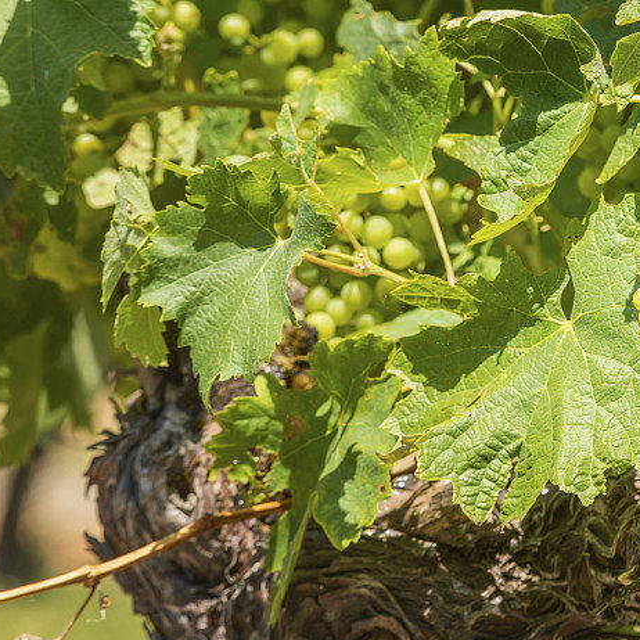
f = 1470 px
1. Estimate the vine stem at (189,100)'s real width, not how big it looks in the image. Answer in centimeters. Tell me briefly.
Width-wise, the vine stem at (189,100) comes in at 0.8 cm.
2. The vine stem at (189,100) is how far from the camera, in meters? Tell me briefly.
The vine stem at (189,100) is at a depth of 0.921 m.
